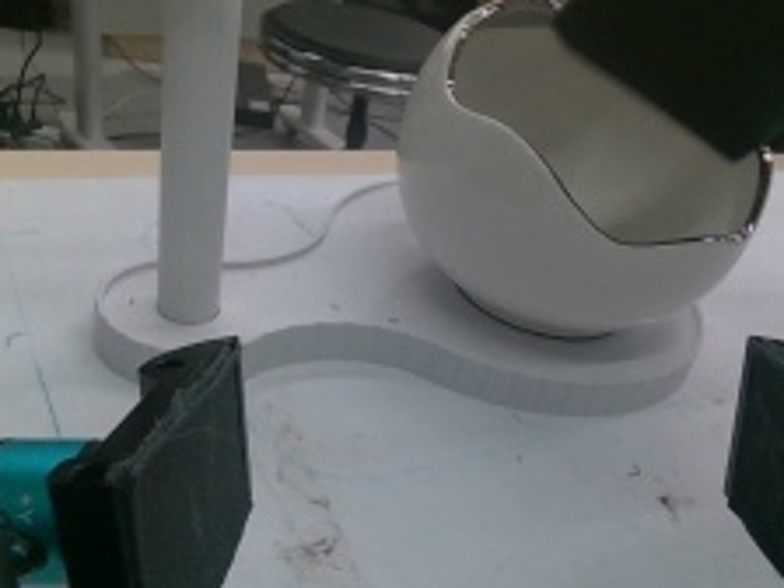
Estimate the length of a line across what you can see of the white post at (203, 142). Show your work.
True size ≈ 1.9 cm
Opposite edges: (161, 140), (228, 144)
Apparent size = √((228 − 161)² + (144 − 140)²) = 67 px
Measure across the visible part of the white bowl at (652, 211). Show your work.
True size ≈ 12.3 cm
Opposite edges: (421, 75), (705, 291)
Apparent size = √((705 − 421)² + (291 − 75)²) = 357 px
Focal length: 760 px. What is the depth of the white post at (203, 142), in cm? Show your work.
Depth = focal length × true size / apparent size = 760 × 1.9 / 67 = 21.6 cm
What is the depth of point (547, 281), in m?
0.253
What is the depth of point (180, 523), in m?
0.080
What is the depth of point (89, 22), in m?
1.549
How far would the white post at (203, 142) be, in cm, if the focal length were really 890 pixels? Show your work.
Depth = focal length × true size / apparent size = 890 × 1.9 / 67 = 25.2 cm
